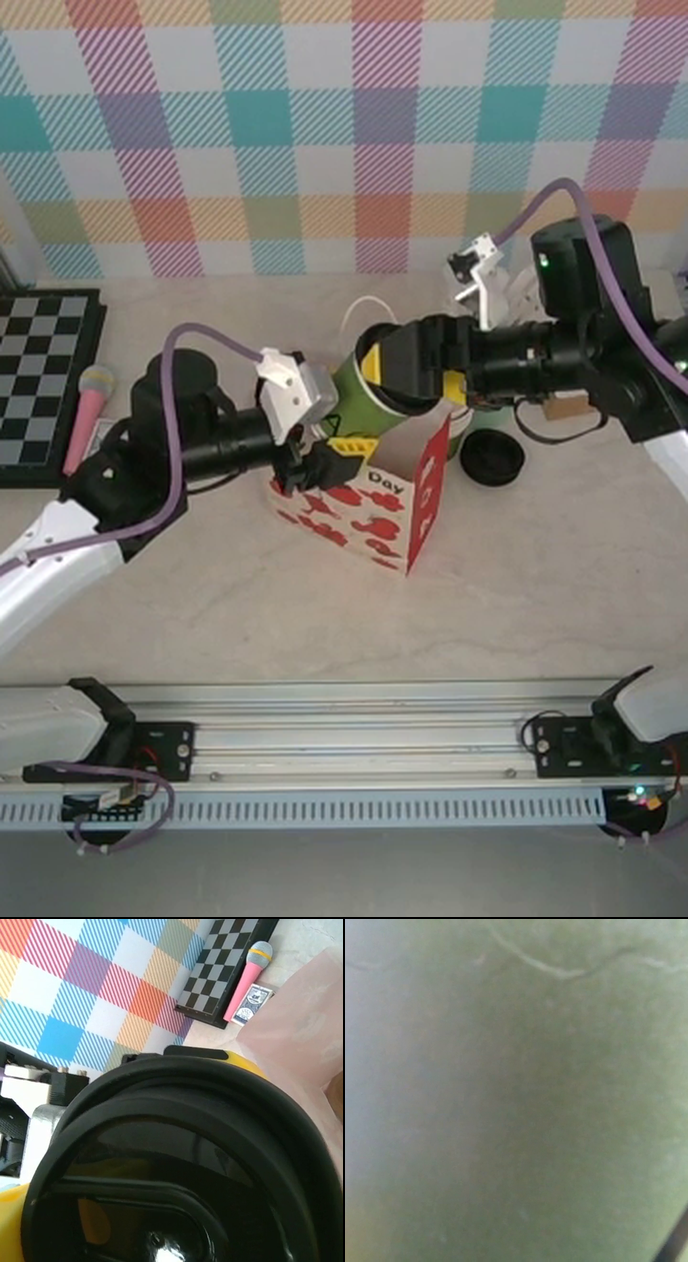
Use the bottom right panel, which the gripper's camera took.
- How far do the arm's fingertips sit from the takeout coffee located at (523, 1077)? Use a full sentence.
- The takeout coffee located at (523, 1077) sits 5.9 centimeters from the gripper's fingertips.
